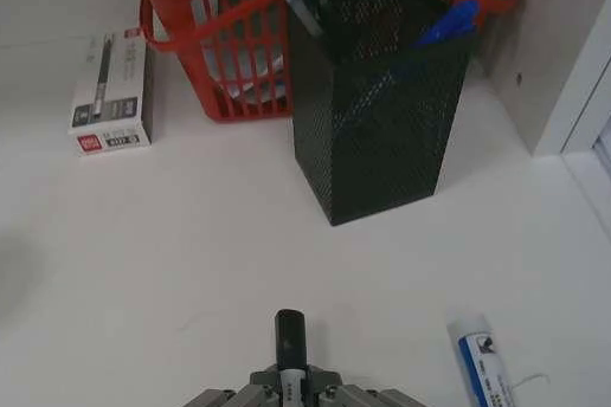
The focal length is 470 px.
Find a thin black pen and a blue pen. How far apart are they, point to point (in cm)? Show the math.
Thin black pen: at (288, 333), depth ≈ 22.1 cm
Blue pen: at (450, 20), depth ≈ 21.2 cm
Difference across the image ≈ 16.3 cm
Depth difference = 22.1 - 21.2 = 0.9 cm
Distance = √(difference across the image² + depth difference²) = √(16.3² + 0.9²) = 16.3 cm
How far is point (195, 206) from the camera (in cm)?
31.7
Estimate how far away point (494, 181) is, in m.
0.302
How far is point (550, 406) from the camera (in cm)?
21.7
